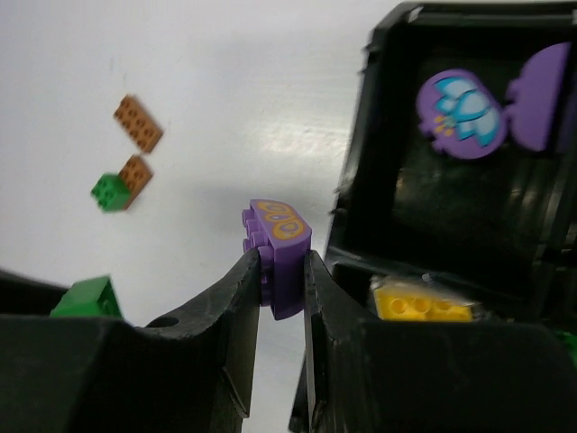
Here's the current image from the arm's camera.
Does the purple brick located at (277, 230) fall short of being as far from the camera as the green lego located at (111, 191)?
yes

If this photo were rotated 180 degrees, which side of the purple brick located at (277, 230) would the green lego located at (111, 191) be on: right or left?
right

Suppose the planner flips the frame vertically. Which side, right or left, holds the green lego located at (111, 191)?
left

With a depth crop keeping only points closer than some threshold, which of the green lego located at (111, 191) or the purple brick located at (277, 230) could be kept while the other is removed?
the purple brick

